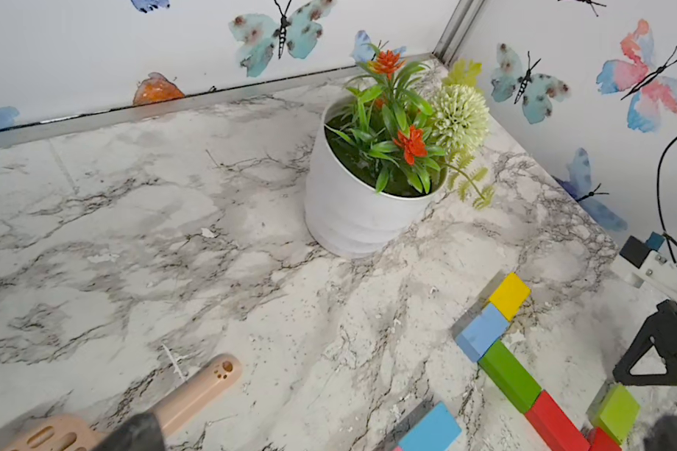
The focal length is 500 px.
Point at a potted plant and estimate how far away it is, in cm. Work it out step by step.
Pixel: (397, 140)
Edge pixels: (392, 50), (400, 232)
Span in the image = √((400 - 392)² + (232 - 50)²) = 182 px
Physical span ≈ 15.7 cm
Depth = focal length × physical span / span in the image = 500 × 15.7 / 182 = 43.1 cm
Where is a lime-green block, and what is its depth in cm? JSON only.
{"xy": [500, 363], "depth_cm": 48.3}
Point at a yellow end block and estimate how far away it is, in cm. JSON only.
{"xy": [510, 293], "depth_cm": 55.3}
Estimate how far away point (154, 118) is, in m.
0.516
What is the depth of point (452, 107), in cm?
45.7
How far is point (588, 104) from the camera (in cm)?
80.3
